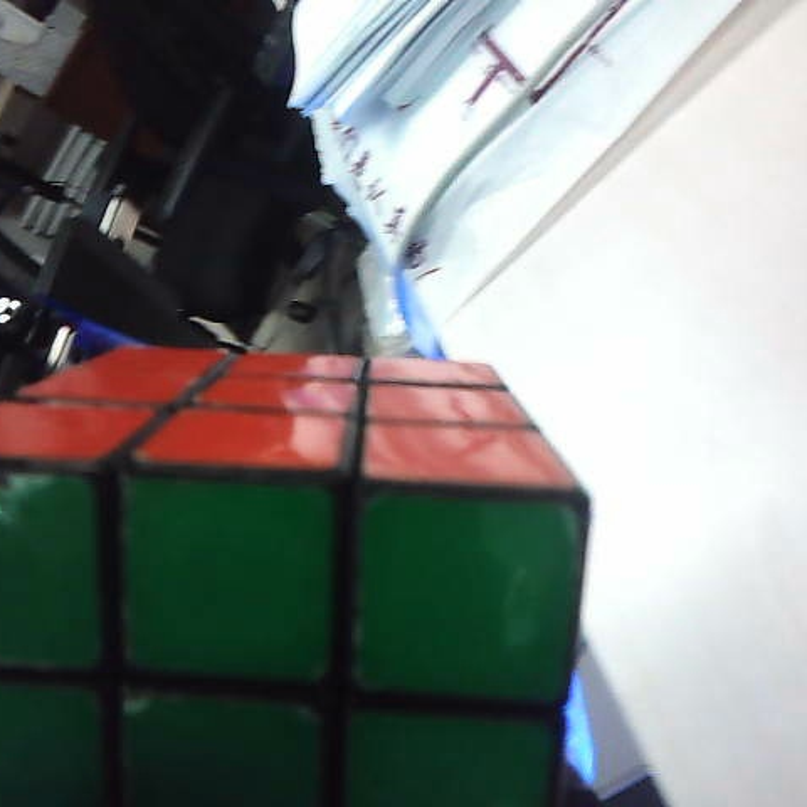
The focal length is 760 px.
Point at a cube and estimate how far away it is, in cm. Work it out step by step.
Location: (195, 748)
Opposite edges: (123, 749), (320, 749)
Span in the image = 320 - 123 = 197 px
Actual span ~ 1.8 cm
Depth = focal length * actual span / span in the image = 760 * 1.8 / 197 = 6.9 cm
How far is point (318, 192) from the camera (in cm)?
148.5
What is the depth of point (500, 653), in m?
0.066
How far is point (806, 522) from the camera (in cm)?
27.5
